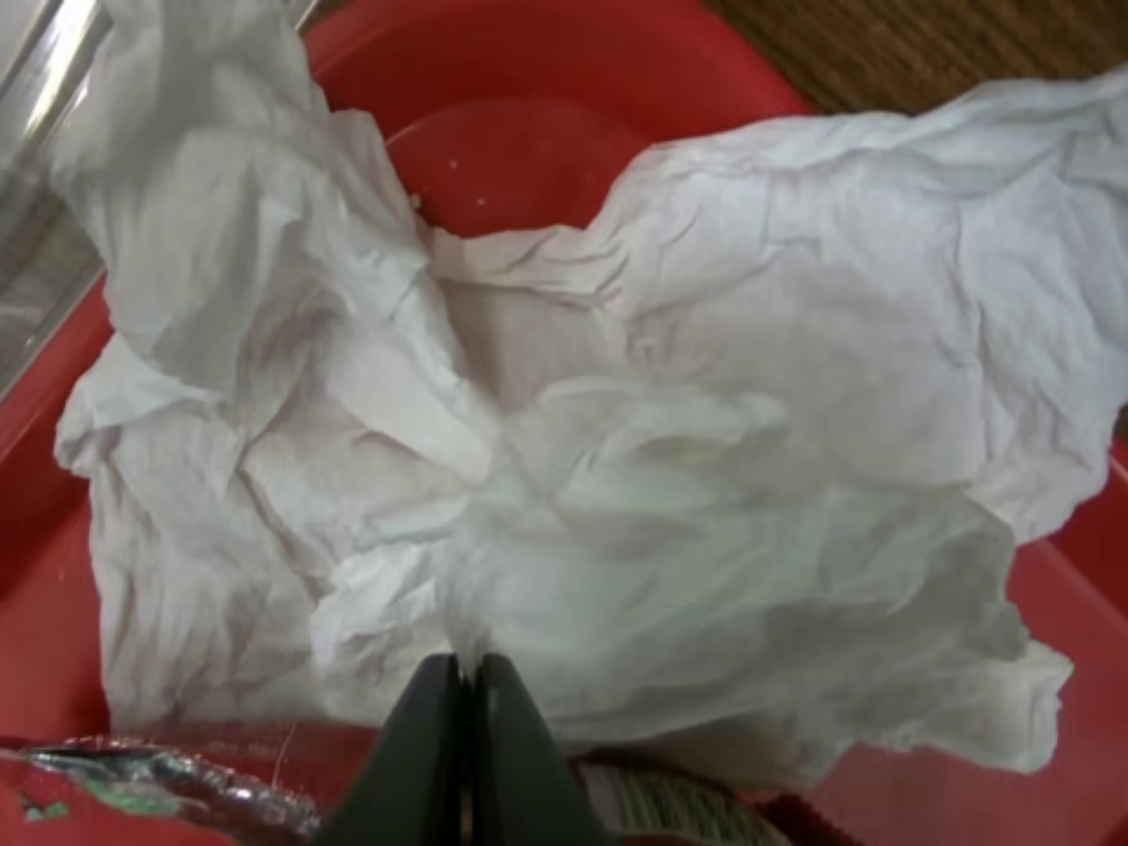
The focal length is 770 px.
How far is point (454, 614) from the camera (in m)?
0.11
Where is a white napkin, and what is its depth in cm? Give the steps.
Position in the image: (630, 450)
Opposite edges: (88, 373), (1112, 419)
Span in pixels = √((1112 - 88)² + (419 - 373)²) = 1025 px
True span ≈ 14.3 cm
Depth = focal length × true span / span in pixels = 770 × 14.3 / 1025 = 10.7 cm
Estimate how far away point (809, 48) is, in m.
0.13
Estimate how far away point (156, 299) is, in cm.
9.4
